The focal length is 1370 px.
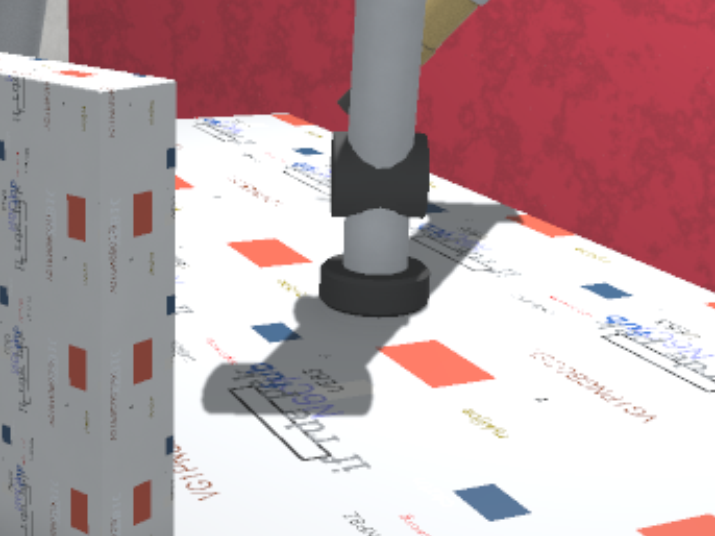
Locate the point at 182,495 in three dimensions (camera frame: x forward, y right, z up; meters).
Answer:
(0.884, -0.112, -0.145)

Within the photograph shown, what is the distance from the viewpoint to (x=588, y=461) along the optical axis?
3.147ft

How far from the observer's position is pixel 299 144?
1.985m

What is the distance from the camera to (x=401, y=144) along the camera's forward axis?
1.206m

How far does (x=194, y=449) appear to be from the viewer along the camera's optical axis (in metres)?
0.952

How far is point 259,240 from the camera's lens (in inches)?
58.08

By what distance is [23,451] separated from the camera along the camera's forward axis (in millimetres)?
765

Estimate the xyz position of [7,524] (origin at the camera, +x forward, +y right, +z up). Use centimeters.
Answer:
(78.8, -20.0, -14.6)

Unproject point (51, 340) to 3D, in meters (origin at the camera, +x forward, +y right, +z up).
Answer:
(0.731, -0.164, -0.039)

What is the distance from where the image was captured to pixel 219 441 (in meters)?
0.967

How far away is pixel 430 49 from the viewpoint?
1.592 m

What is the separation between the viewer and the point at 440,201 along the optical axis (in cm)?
167.9
